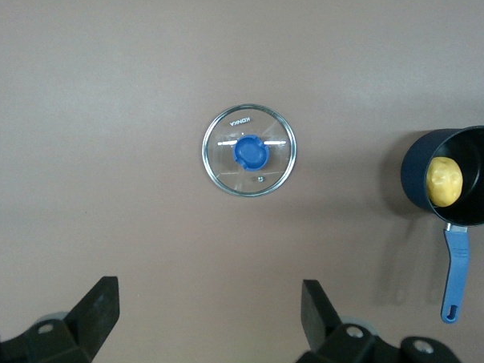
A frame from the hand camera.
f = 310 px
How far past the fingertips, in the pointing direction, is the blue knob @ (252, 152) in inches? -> 14.5 inches
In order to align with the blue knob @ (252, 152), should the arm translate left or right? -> right
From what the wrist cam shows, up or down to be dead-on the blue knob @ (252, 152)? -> up
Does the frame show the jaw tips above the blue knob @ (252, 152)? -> no
